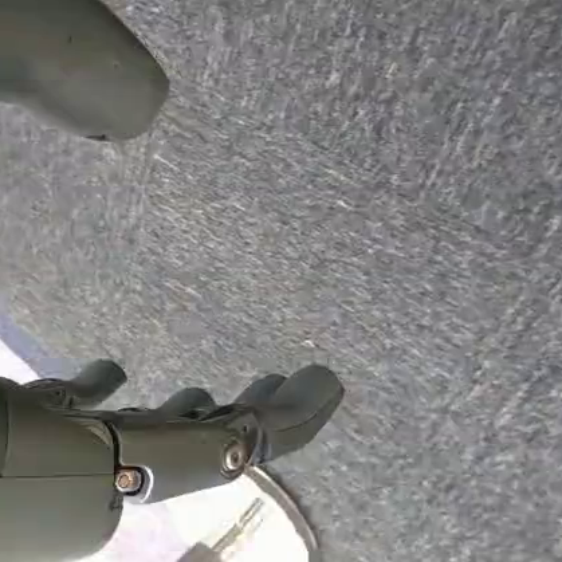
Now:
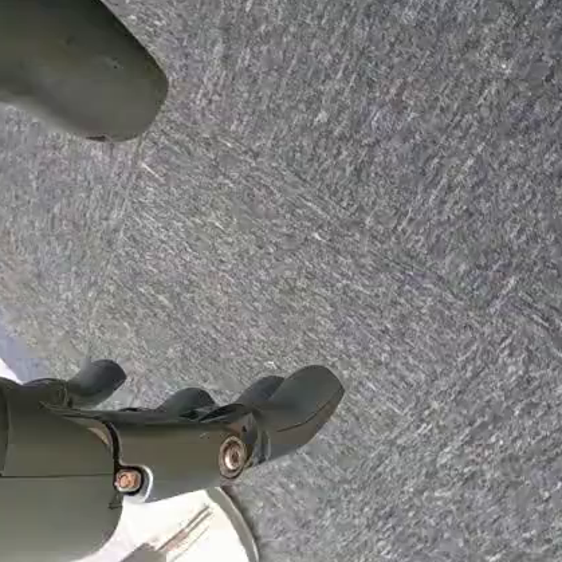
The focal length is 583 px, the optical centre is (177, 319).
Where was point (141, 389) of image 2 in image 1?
[177, 384]
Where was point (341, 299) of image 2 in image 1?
[374, 266]
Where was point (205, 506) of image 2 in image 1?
[257, 498]
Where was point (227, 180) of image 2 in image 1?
[243, 159]
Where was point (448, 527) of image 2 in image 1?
[515, 493]
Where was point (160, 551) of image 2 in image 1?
[215, 550]
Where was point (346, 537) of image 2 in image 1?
[407, 515]
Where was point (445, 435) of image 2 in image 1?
[501, 394]
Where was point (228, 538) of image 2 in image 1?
[284, 529]
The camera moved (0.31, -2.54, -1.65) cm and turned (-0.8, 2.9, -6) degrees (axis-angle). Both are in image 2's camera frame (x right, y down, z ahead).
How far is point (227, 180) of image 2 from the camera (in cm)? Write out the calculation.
Match in image 1: (243, 159)
Lens distortion: small
With the camera's turn undone = (243, 159) rotated by (0.8, -2.9, 6) degrees = (230, 157)
Parallax in y = 157 - 180 = -23 px
Pixels from centre = 157 - 319 = -162 px
Depth = (focal length * move down - pixels from centre * move ahead) / parallax = (583 * (-2.54) - (-162) * (-1.65)) / (-23) = (-1480.82 - 267.3) / (-23) = -1748.12 / (-23) = 76.0 cm
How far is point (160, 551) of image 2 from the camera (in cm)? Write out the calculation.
Match in image 1: (215, 550)
Lens distortion: small
With the camera's turn undone = (215, 550) rotated by (0.8, -2.9, 6) degrees = (162, 542)
Parallax in y = 542 - 551 = -9 px, too small to triangulate
Depth by eye: about 112.8 cm
